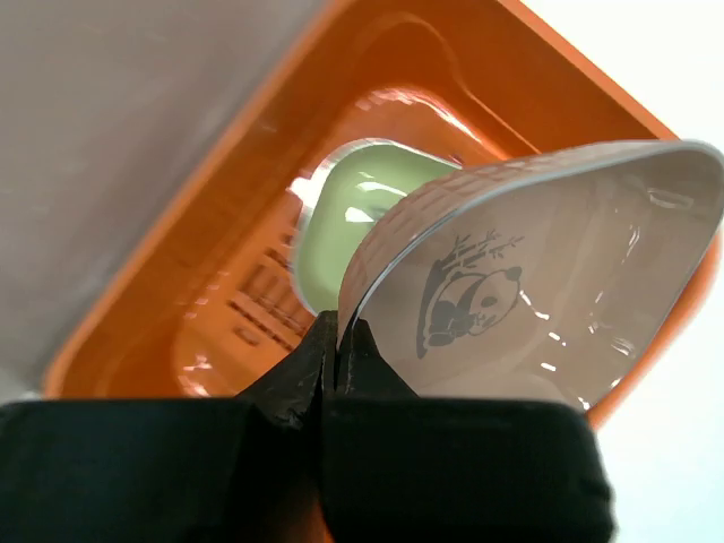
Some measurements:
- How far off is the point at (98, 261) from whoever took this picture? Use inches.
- Approximately 14.6 in.
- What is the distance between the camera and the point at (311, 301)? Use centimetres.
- Approximately 33.1 cm.
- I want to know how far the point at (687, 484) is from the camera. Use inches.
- Approximately 17.2 in.
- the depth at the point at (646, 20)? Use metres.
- Approximately 0.406 m.
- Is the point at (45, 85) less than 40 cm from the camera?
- Yes.
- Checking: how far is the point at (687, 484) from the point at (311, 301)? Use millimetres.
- Approximately 421 mm.
